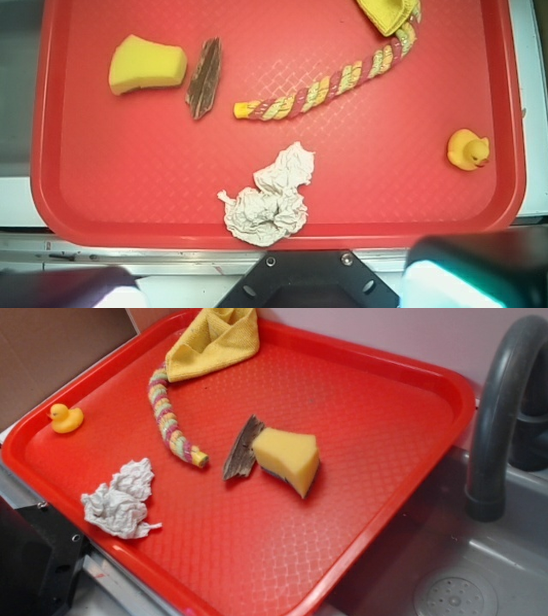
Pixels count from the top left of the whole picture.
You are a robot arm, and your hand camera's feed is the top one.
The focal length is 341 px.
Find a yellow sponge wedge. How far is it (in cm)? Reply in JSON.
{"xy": [146, 64], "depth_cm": 27.5}
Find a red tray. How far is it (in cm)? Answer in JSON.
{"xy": [79, 154], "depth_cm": 28.8}
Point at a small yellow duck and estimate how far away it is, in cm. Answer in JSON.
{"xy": [467, 149], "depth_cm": 27.6}
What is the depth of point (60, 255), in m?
0.287
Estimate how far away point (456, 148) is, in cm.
28.2
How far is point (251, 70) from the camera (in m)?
0.297
